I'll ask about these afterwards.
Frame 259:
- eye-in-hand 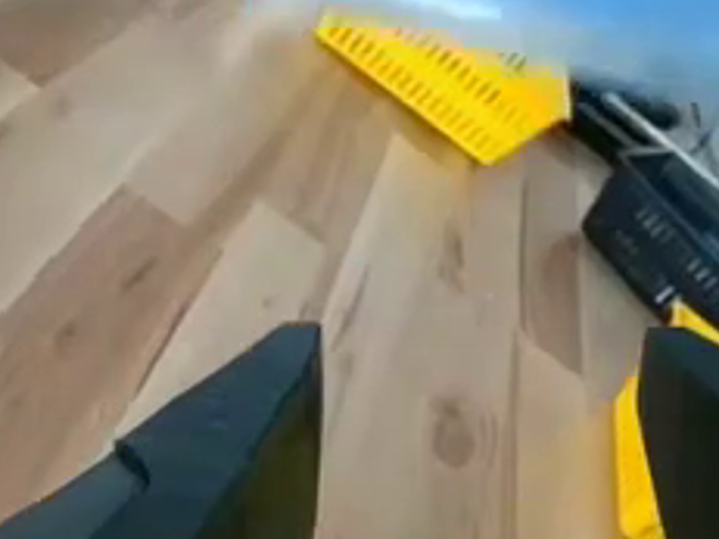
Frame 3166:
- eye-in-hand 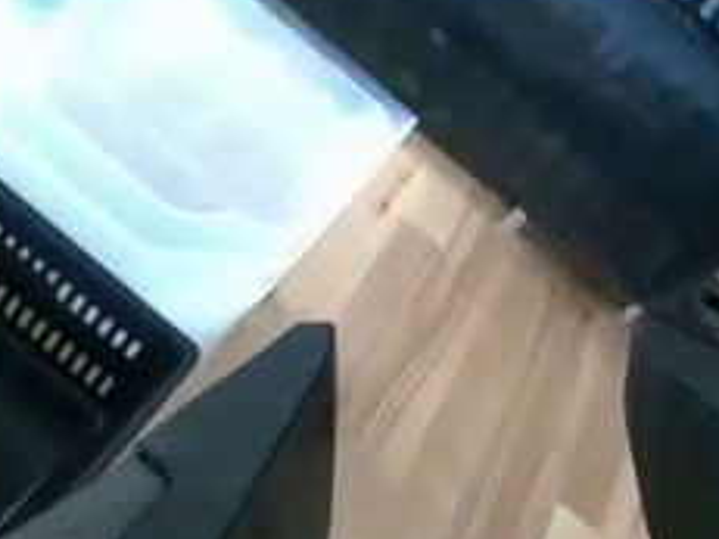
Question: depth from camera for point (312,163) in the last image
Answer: 53.4 cm

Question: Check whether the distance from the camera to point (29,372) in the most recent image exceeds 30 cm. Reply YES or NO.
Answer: YES

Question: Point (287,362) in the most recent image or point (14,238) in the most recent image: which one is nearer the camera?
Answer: point (287,362) in the most recent image

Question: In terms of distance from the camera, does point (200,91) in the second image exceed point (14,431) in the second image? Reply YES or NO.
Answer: YES

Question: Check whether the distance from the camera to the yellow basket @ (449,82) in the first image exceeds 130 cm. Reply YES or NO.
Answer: NO

